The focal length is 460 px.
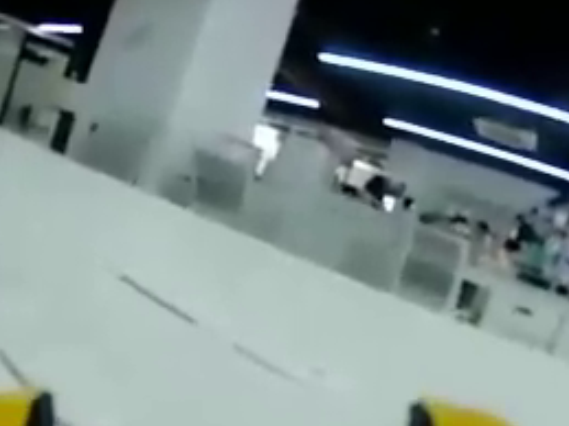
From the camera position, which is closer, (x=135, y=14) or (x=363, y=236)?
(x=363, y=236)

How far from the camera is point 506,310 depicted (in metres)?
1.970

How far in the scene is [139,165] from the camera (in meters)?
2.733

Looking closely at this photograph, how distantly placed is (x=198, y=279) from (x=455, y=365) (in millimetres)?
361

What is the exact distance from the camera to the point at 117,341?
350 mm

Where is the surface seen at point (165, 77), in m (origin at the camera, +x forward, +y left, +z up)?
(2.737, 0.731, 0.844)

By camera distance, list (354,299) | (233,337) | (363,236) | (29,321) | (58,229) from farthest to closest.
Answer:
1. (363,236)
2. (354,299)
3. (58,229)
4. (233,337)
5. (29,321)

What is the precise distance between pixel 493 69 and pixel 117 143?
3.281 m

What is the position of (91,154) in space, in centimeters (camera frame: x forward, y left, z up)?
(288.9, 128.7, 38.3)

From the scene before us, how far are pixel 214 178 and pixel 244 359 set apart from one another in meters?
2.238

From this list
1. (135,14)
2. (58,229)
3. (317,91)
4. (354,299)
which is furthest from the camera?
(317,91)

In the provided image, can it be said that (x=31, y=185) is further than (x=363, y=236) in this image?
No

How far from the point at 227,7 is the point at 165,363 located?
2889 millimetres

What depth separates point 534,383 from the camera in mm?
581

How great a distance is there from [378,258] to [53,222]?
0.866 m

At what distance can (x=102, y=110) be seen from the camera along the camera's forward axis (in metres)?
2.893

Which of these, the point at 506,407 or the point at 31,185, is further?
the point at 31,185

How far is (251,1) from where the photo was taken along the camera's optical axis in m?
3.007

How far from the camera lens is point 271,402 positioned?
0.341m

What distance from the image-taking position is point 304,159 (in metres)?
2.740

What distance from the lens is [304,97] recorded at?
444.8 centimetres

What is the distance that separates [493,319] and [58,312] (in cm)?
203.4

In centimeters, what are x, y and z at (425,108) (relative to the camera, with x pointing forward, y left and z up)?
(432.7, -139.9, 99.7)
